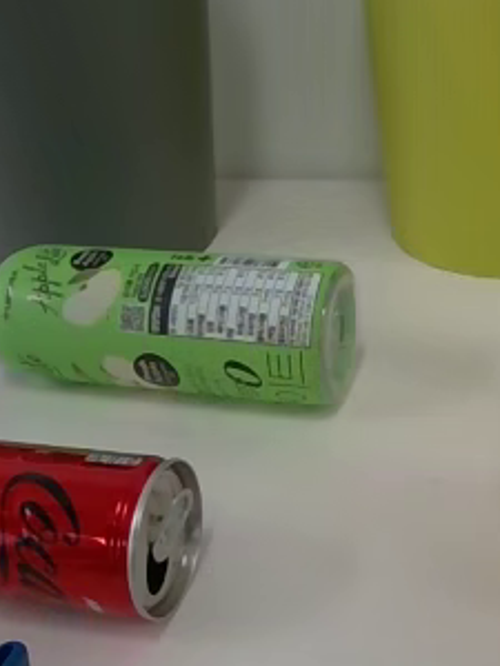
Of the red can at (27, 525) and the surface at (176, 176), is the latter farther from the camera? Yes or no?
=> Yes
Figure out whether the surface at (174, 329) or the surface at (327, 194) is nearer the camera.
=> surface at (174, 329)
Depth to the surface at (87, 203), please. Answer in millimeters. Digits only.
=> 511
